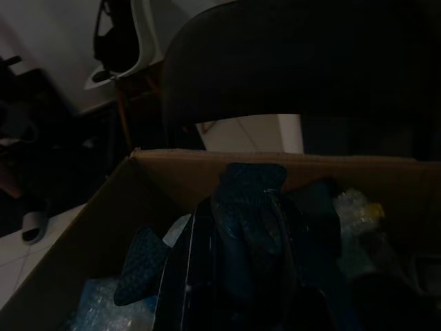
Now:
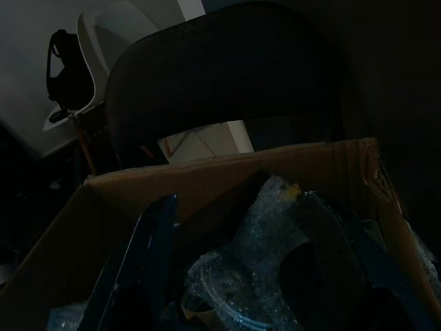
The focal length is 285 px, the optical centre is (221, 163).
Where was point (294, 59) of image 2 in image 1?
[389, 55]
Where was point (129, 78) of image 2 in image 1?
[191, 51]
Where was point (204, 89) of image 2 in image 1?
[273, 75]
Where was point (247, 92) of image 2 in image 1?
[322, 85]
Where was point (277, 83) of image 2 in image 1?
[361, 80]
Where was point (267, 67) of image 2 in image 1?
[352, 59]
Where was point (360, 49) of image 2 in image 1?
out of view
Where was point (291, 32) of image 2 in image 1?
[393, 22]
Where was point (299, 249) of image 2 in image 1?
[369, 278]
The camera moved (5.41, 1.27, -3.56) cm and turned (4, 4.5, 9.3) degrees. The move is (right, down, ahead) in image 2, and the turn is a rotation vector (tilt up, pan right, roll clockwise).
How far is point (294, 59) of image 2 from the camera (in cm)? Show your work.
Match in image 1: (389, 55)
Lens distortion: small
Corrected for the turn = (389, 55) rotated by (-4, -4.5, -9.3) degrees = (340, 59)
Parallax in x = 340 − 294 = 46 px
Pixels from centre = 340 − 221 = 119 px
Depth = (focal length × move right − pixels from centre × move ahead) / parallax = (285 × 5.41 − 119 × (-3.56)) / 46 = (1541.85 − (-423.64)) / 46 = 1965.49 / 46 = 42.7 cm
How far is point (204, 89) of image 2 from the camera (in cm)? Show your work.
Match in image 1: (273, 75)
Lens distortion: small
Corrected for the turn = (273, 75) rotated by (-4, -4.5, -9.3) degrees = (237, 92)
Parallax in x = 237 − 204 = 33 px
Pixels from centre = 237 − 221 = 16 px
Depth = (focal length × move right − pixels from centre × move ahead) / parallax = (285 × 5.41 − 16 × (-3.56)) / 33 = (1541.85 − (-56.96)) / 33 = 1598.81 / 33 = 48.4 cm
